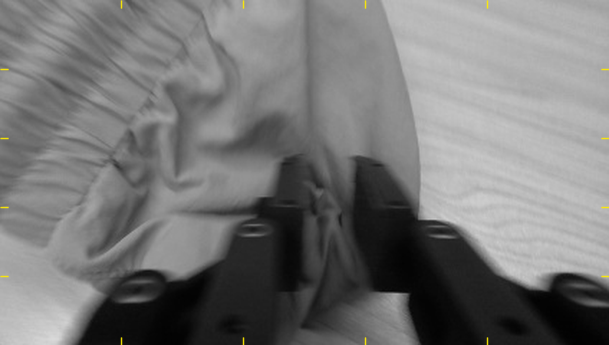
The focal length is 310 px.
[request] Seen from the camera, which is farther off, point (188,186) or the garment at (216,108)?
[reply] It would be the garment at (216,108).
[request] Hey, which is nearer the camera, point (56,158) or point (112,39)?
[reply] I'd say point (56,158).
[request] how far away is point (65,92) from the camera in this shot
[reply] It's roughly 0.157 m from the lens.
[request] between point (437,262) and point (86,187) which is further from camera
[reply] Farther: point (86,187)
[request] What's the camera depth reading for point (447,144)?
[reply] About 0.146 m.
